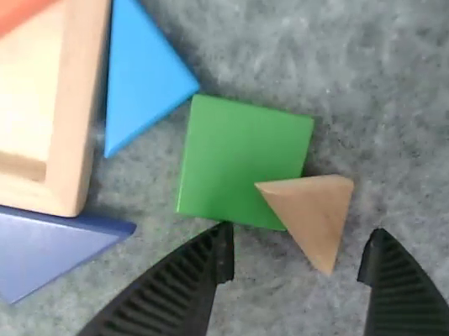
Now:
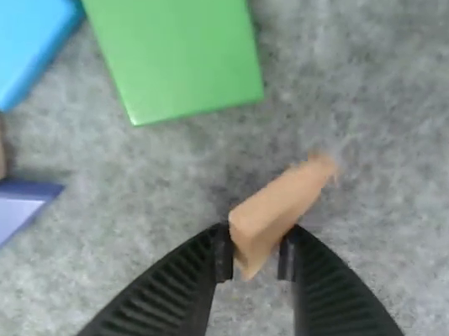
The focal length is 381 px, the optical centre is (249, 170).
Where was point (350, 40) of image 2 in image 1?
[403, 139]
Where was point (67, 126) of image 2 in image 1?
[153, 173]
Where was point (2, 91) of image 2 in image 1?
[109, 137]
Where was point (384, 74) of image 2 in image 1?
[425, 168]
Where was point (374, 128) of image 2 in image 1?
[410, 209]
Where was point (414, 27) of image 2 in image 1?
out of view
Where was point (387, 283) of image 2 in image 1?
out of view
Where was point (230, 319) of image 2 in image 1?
out of view
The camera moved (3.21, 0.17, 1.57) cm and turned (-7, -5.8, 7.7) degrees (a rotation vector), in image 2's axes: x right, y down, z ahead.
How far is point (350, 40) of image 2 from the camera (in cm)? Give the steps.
Match in image 1: (403, 139)
Lens distortion: small
With the camera's turn undone = (403, 139) rotated by (7, 5.8, -7.7) degrees = (445, 64)
Disparity in x = 445 − 350 = 95 px
Pixels from centre = 445 − 249 = 196 px
Depth = (focal length × move right − pixels from centre × move ahead) / disparity = (381 × 3.21 − 196 × 1.57) / 95 = (1223.01 − 307.72) / 95 = 915.29 / 95 = 9.6 cm
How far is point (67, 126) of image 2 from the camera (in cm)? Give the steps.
Match in image 1: (153, 173)
Lens distortion: small
With the camera's turn undone = (153, 173) rotated by (7, 5.8, -7.7) degrees = (191, 137)
Disparity in x = 191 − 67 = 124 px
Pixels from centre = 191 − 249 = -58 px
Depth = (focal length × move right − pixels from centre × move ahead) / disparity = (381 × 3.21 − (-58) × 1.57) / 124 = (1223.01 − (-91.06)) / 124 = 1314.07 / 124 = 10.6 cm
